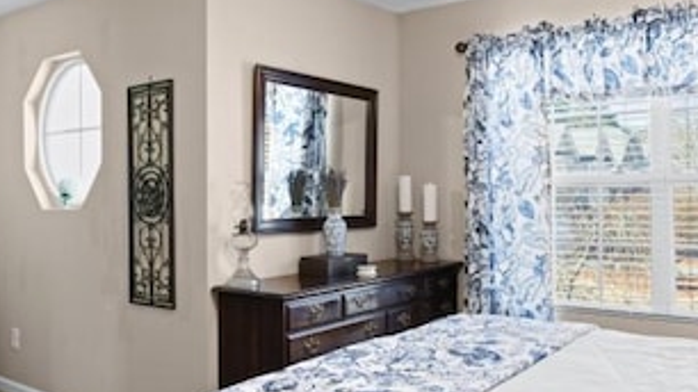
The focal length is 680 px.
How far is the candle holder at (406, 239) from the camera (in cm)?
430.5
